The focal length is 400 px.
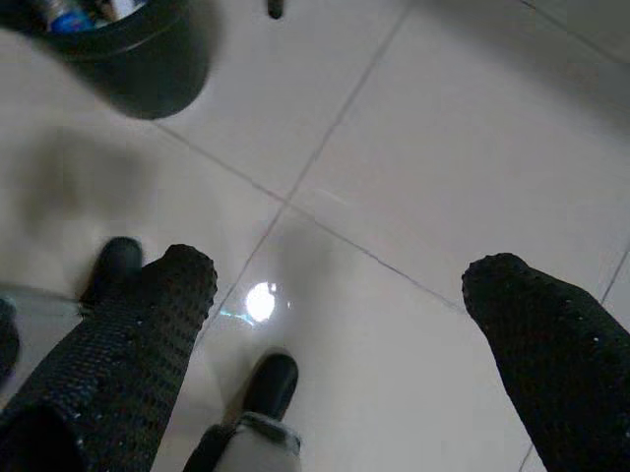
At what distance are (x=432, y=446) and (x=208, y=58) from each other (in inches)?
27.42

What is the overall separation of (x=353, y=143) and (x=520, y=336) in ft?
1.94

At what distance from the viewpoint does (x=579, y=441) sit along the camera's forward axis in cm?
6.2

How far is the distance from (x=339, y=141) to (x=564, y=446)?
0.61m

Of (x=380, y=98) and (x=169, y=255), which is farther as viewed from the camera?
(x=380, y=98)

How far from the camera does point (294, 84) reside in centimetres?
65.3

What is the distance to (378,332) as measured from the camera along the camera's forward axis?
0.62 metres

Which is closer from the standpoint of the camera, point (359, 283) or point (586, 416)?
point (586, 416)

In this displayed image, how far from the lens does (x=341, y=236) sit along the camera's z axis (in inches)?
24.85

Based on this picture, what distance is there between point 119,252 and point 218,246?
0.451 feet

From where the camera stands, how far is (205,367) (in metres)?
0.60

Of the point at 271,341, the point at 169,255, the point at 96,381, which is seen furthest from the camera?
the point at 271,341

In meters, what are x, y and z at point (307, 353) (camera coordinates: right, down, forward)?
(-0.006, 0.183, 0.608)

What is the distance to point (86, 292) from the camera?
0.58 m

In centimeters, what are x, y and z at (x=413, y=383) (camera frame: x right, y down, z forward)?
(15.6, 22.9, 61.0)

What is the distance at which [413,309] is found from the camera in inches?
24.61

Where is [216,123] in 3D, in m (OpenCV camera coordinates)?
(-0.151, -0.174, 0.640)

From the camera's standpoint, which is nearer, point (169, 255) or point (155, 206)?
point (169, 255)

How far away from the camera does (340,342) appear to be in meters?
0.61

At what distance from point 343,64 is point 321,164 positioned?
17.5 cm

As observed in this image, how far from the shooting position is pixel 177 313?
8.1 cm

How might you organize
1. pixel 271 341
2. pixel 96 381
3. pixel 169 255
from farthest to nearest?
1. pixel 271 341
2. pixel 169 255
3. pixel 96 381

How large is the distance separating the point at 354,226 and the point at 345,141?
14.0 cm
